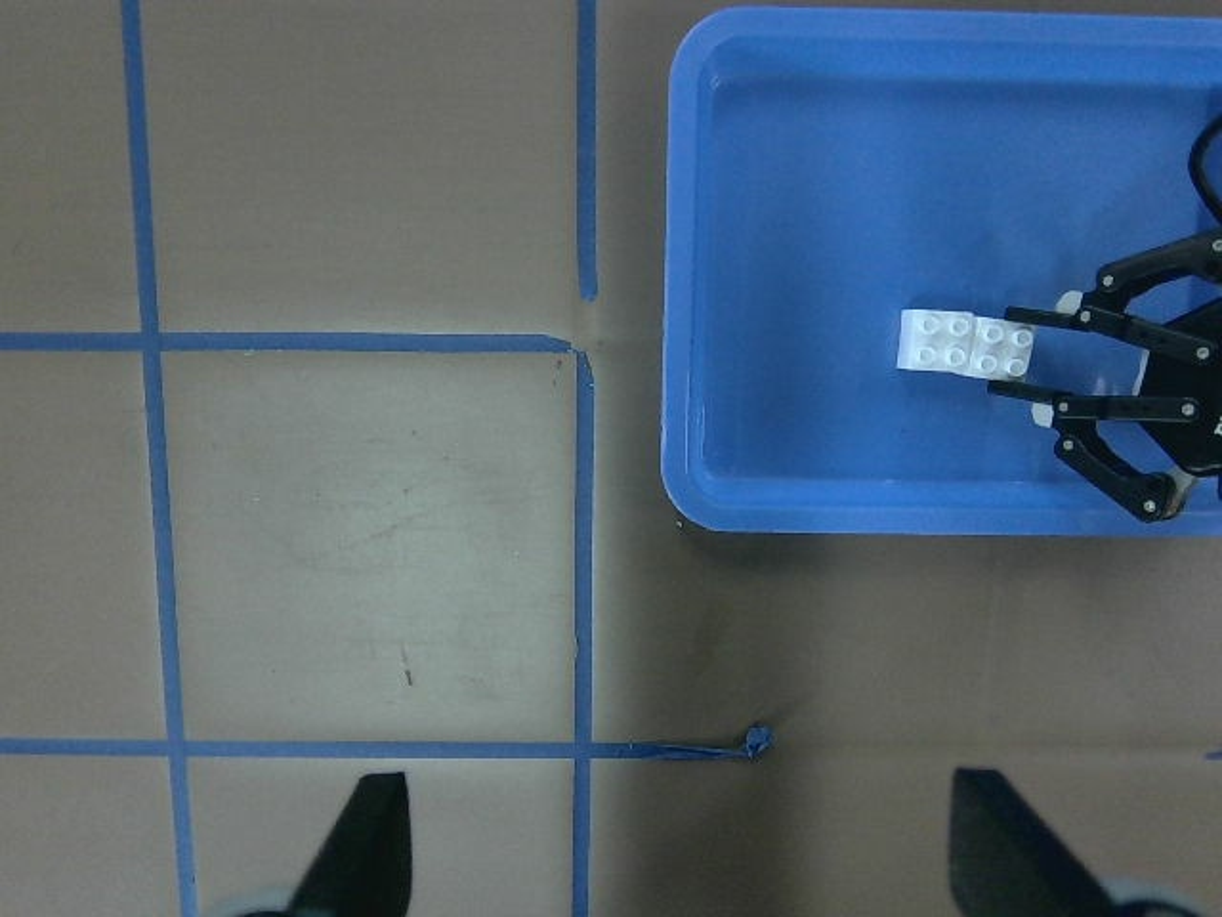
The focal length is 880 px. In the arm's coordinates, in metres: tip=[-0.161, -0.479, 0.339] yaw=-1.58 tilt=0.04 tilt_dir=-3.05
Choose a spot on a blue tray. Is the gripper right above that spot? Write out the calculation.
Blue tray: at (875, 163)
Where the gripper would land: (635, 473)
Offset right in the image ≈ 0.130 m
Offset up in the image ≈ 0.170 m
Image right, in the arm's axes = (cos(yaw), sin(yaw)) = (cos(-1.58), sin(-1.58)) = (-0.009, -1.000)
Image up, in the arm's axes = (-sin(yaw), cos(yaw)) = (1.000, -0.009)
Move = offset right × image right + offset up × image up = 0.130 × (-0.009, -1.000) + 0.170 × (1.000, -0.009) = (0.169, -0.132) m
Target = tip + move = (-0.161, -0.479) + (0.169, -0.132) = (0.008, -0.611) m
Distance to move = √(0.169² + (-0.132)²) = 0.214 m
Lined up (within 0.02 m)? 0.214 ≥ 0.02, so no
